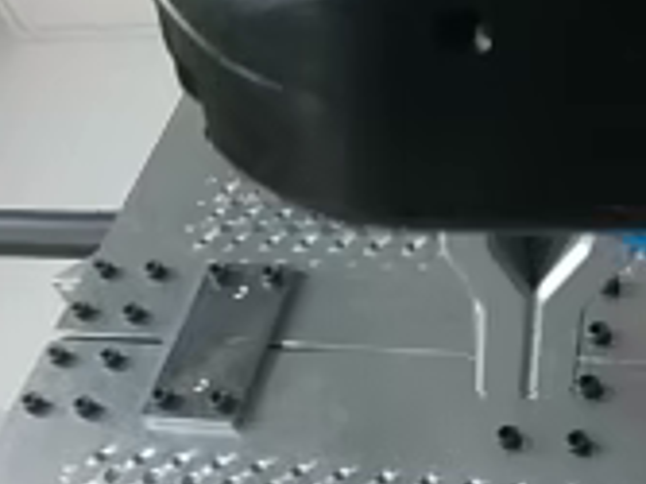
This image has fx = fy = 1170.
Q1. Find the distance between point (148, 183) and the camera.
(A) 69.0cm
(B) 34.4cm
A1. A

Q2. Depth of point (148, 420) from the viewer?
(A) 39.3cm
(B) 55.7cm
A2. B

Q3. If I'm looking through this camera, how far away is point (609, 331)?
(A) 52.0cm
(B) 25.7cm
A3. A

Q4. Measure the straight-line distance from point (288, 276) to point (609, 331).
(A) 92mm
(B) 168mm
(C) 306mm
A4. B

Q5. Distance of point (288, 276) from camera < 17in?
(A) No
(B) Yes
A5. A

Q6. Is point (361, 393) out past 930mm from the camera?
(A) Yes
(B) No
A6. B

